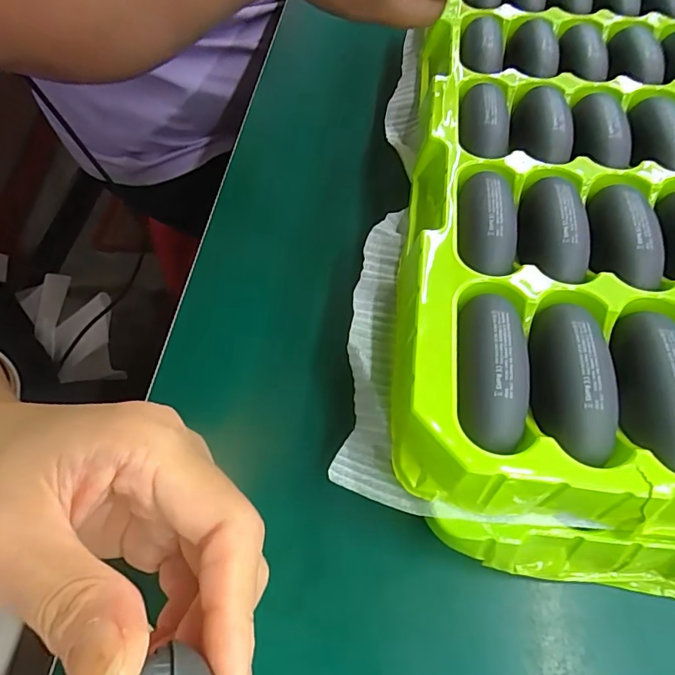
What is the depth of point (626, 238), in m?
0.196
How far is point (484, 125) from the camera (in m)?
0.237
